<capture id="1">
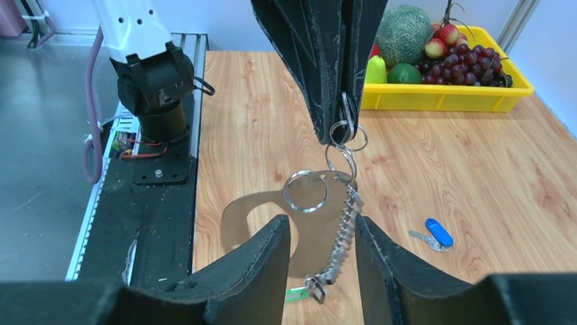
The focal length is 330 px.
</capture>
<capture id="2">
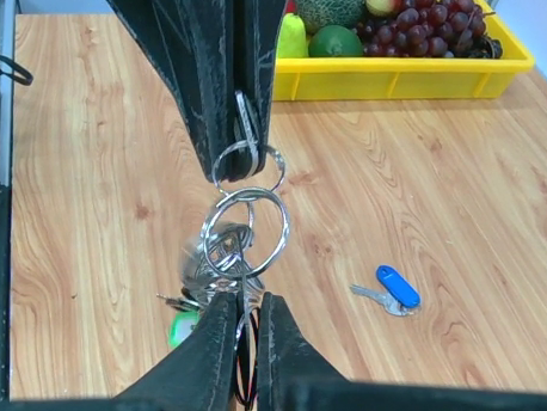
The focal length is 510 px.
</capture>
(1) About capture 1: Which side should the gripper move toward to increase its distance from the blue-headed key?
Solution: Left
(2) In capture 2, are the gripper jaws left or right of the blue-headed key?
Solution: Left
